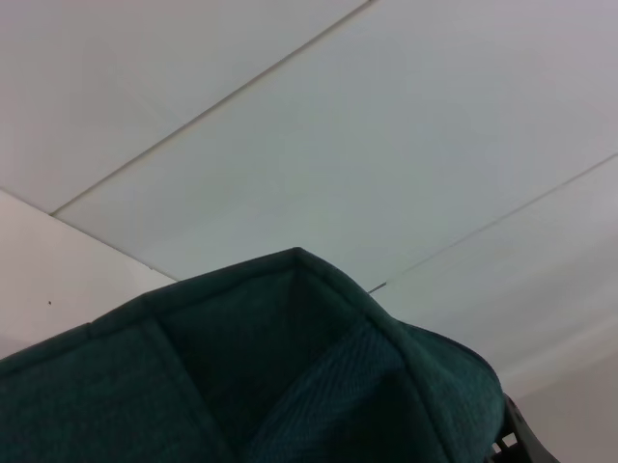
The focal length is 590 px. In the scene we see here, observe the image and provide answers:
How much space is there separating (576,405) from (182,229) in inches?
55.30

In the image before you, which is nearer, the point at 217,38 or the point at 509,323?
the point at 217,38

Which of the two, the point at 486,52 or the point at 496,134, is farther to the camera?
the point at 496,134

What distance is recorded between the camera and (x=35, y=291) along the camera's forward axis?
0.372 m

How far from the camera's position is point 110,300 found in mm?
441

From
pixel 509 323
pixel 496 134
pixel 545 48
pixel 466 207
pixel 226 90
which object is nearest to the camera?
pixel 226 90

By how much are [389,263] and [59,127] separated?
400 mm

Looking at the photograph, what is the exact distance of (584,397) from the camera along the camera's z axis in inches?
60.75

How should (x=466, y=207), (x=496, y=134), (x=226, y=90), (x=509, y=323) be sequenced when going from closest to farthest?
1. (x=226, y=90)
2. (x=496, y=134)
3. (x=466, y=207)
4. (x=509, y=323)

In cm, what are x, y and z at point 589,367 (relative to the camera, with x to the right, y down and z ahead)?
(74.8, 35.1, 155.2)

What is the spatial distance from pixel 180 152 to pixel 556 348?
1069 mm

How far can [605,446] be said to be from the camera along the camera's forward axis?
1.498m

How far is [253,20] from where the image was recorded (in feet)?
1.168

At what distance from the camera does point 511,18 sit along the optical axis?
0.427 m

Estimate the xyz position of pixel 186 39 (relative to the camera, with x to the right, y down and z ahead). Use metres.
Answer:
(-0.069, -0.116, 0.351)

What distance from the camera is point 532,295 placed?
36.06 inches

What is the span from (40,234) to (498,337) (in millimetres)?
839

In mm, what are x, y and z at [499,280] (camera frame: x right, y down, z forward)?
(273, 64, 820)

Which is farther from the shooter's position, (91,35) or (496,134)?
(496,134)

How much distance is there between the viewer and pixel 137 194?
0.440m

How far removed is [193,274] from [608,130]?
1.426ft

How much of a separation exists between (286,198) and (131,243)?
133mm

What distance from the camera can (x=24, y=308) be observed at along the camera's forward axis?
35.6cm
